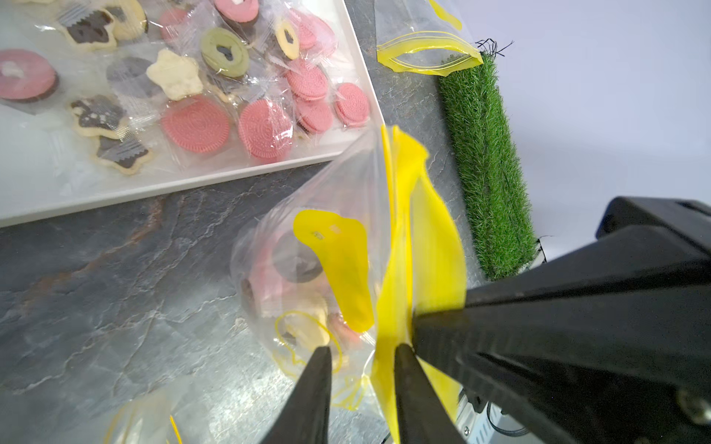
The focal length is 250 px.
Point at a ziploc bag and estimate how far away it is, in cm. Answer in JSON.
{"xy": [423, 36], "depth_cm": 33.6}
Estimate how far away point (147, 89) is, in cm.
16.3
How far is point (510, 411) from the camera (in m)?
0.074
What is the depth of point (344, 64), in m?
0.289
